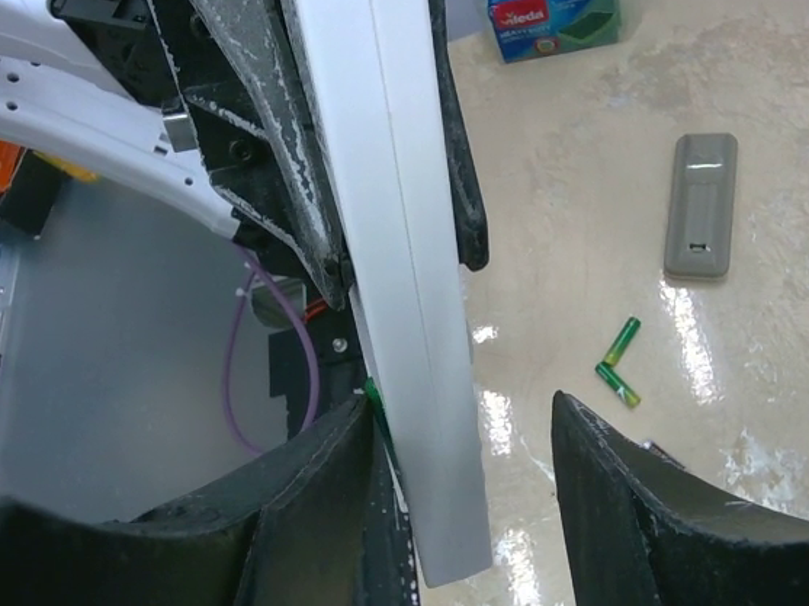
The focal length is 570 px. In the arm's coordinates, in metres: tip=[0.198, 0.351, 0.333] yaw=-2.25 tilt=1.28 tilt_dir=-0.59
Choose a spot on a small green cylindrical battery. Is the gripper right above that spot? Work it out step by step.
Small green cylindrical battery: at (603, 369)
Going straight down, the gripper lands at: (462, 404)
Gap right in the picture: about 0.020 m
Gap up in the picture: about 0.107 m
Picture right, in the arm's axes = (cos(yaw), sin(yaw)) = (cos(-2.25), sin(-2.25)) = (-0.628, -0.778)
Picture up, in the arm's axes = (-sin(yaw), cos(yaw)) = (0.778, -0.628)
Move = gap right * picture right + gap up * picture up = 0.020 * (-0.628, -0.778) + 0.107 * (0.778, -0.628) = (0.071, -0.083) m
Goal = tip + move = (0.198, 0.351) + (0.071, -0.083) = (0.269, 0.268) m
Length of the move = sqrt(0.071^2 + (-0.083)^2) = 0.109 m
Lined up (within 0.02 m)? 0.109 >= 0.02, so no
